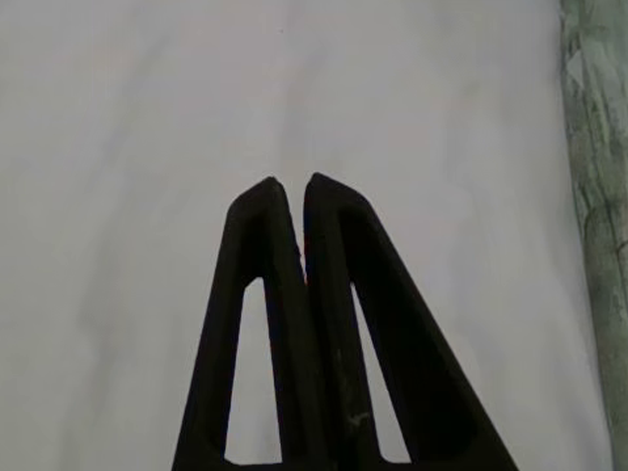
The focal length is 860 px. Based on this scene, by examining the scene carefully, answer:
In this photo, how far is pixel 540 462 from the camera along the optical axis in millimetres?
293

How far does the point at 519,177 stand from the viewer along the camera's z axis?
0.338 m

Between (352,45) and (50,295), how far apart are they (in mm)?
165

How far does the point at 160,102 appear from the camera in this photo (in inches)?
13.53

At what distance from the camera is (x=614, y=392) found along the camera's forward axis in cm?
30.1

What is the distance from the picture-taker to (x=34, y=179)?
0.323 metres

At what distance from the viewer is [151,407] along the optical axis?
0.950 ft

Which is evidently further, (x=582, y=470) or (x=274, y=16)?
(x=274, y=16)

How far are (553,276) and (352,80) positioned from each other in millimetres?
113

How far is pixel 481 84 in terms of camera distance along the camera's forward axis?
1.179ft

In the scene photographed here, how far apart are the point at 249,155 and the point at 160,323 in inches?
3.06

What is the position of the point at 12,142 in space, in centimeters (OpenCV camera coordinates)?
(-12.2, -3.8, 33.0)

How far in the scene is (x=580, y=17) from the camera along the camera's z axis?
0.356m

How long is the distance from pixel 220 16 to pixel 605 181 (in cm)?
17.1

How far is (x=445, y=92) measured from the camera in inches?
14.01

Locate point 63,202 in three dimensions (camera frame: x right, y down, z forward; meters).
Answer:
(-0.098, -0.013, 0.319)

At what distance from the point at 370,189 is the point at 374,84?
0.167ft

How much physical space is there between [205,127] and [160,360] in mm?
99

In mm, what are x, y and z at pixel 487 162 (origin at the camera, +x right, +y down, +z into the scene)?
(66, -29, 341)
